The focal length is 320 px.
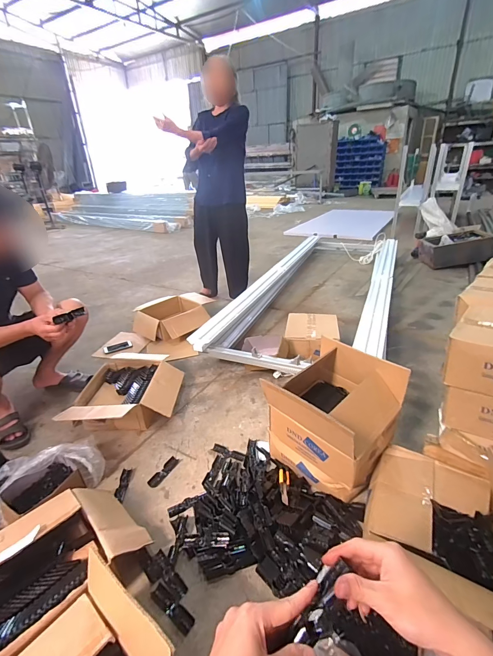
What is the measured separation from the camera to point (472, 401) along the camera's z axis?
82.3 centimetres

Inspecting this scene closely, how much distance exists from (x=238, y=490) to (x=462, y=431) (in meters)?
0.667

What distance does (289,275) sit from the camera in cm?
261.6

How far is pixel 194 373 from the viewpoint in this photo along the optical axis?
1.642 m

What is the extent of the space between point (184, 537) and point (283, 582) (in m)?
0.289

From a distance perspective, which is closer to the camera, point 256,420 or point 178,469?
point 178,469

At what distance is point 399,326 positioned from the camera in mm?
2097

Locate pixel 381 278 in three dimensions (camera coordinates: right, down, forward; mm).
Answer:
(930, -344, 2229)

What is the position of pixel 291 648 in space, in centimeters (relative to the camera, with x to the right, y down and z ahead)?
(4.6, 32.9, 33.0)

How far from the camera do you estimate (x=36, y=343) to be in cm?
143.1

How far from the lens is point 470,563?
28.44 inches

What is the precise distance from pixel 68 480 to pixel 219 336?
87.3 cm

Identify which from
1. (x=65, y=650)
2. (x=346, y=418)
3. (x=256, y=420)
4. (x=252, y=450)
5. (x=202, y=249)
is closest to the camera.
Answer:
(x=65, y=650)

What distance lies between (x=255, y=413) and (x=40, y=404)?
99.7 centimetres

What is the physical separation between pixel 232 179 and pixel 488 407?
70.41 inches

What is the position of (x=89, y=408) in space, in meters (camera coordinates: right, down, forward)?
(-0.594, 0.307, 1.223)

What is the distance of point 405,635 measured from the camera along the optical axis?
1.093ft

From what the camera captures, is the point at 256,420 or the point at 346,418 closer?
the point at 346,418

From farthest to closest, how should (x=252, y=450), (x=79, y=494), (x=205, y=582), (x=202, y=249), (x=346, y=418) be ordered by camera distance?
(x=202, y=249), (x=252, y=450), (x=346, y=418), (x=79, y=494), (x=205, y=582)

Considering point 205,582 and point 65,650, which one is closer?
point 65,650

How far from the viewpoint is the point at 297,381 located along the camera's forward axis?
1.195 m

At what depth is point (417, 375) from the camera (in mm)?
1522

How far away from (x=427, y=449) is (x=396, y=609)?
30.69 inches
